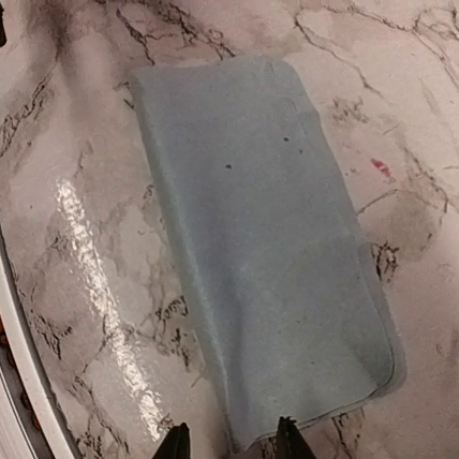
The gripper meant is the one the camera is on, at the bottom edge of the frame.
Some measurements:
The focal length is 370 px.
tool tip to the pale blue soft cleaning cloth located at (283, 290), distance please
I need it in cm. 5.2
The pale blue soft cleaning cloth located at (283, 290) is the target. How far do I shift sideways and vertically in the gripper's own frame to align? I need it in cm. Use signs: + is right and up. [1.7, 2.4]
